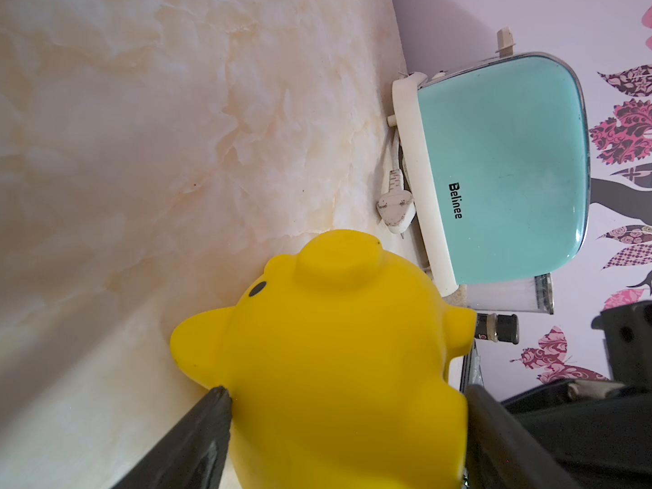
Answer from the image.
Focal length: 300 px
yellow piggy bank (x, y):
x=327, y=330
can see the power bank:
no
